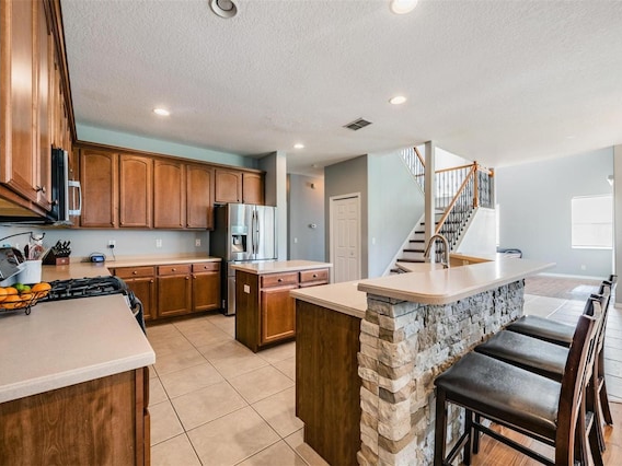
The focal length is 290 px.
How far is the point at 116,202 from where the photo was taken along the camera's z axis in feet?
12.6

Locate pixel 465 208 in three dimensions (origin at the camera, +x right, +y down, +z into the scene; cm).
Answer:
(334, -53, 623)

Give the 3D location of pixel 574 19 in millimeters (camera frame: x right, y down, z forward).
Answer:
(1734, -1409, 1904)

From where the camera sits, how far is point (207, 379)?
8.30ft

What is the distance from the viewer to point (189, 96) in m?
2.96

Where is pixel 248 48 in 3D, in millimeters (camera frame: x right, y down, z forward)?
(-476, -1396, 2188)

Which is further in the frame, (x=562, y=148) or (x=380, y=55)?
(x=562, y=148)

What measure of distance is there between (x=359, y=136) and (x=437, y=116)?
3.66 feet

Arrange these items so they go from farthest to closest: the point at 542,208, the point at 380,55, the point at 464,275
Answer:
the point at 542,208 → the point at 380,55 → the point at 464,275

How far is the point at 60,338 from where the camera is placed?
1.04 meters

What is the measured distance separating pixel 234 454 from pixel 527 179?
32.9ft

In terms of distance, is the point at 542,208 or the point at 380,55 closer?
the point at 380,55

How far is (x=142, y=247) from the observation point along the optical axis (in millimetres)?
4340

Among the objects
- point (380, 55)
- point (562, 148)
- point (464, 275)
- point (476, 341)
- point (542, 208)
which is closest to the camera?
point (464, 275)

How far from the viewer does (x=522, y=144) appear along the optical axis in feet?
15.8

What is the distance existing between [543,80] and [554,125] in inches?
64.3

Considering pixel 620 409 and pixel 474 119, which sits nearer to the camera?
pixel 620 409

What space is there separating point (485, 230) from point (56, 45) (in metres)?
7.21

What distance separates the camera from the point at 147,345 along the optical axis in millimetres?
1004

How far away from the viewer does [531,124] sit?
383cm

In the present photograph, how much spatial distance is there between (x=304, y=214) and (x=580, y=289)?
630cm

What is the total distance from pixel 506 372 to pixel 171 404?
7.29 feet

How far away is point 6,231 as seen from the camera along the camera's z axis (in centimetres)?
221
